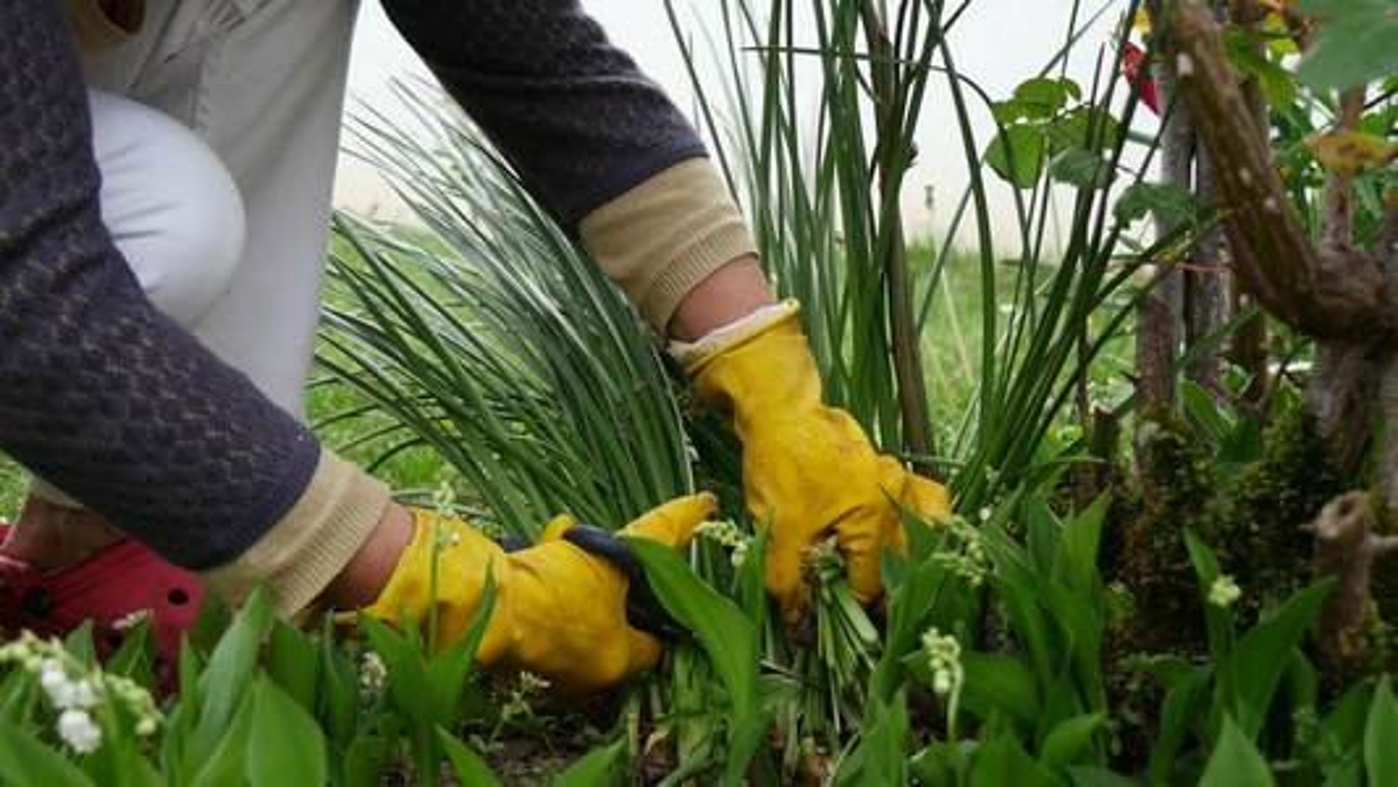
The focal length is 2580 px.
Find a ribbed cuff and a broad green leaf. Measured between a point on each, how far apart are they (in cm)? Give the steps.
Ribbed cuff: at (308, 541), depth ≈ 139.8 cm
Broad green leaf: at (706, 620), depth ≈ 130.6 cm
Offset in the image plane ≈ 21.8 cm
Depth offset = 139.8 − 130.6 = 9.2 cm
Distance = √(offset in the image plane² + depth offset²) = √(21.8² + 9.2²) = 23.7 cm
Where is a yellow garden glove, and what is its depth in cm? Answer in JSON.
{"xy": [536, 599], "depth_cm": 142.4}
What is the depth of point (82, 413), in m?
1.34
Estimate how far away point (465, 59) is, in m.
1.64
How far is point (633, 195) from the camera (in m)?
1.63
